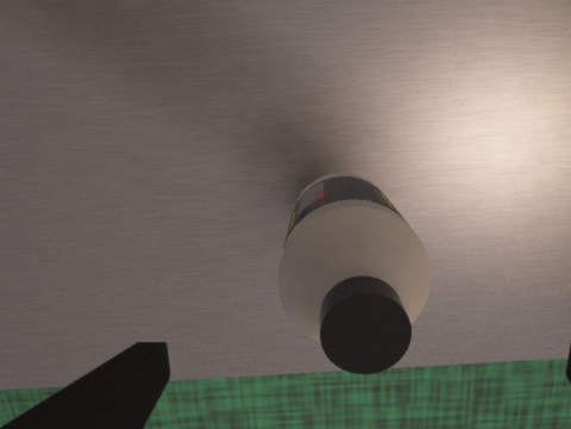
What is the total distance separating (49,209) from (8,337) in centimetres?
10.5

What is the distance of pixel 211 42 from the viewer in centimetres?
22.9

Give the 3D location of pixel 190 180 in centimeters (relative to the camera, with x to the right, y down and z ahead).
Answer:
(-6.0, -2.2, 25.2)

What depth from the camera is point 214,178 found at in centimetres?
25.0

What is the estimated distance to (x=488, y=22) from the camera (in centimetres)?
21.2

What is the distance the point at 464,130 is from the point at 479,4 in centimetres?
7.2

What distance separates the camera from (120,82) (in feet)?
0.79

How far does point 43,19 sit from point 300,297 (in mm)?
222

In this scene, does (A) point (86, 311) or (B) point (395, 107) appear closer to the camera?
(B) point (395, 107)

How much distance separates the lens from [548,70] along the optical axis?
21.5 cm

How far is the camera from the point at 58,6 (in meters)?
0.23

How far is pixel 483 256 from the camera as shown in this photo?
0.25 meters

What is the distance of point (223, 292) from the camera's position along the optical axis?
0.887 feet

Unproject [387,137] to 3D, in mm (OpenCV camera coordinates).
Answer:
(64, -48, 234)

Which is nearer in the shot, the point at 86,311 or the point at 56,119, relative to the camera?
the point at 56,119

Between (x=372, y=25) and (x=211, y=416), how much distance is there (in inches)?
11.71

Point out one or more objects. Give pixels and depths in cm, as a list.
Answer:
- bottle [352, 273]: 13.4 cm

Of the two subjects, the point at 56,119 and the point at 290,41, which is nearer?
the point at 290,41
